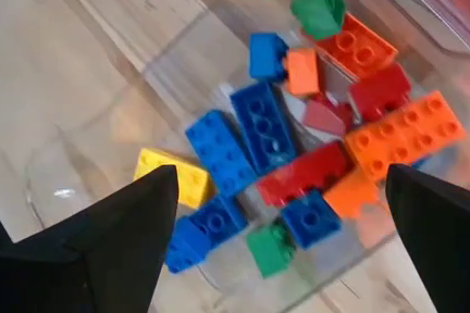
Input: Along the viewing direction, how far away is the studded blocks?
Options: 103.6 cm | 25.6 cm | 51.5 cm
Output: 25.6 cm
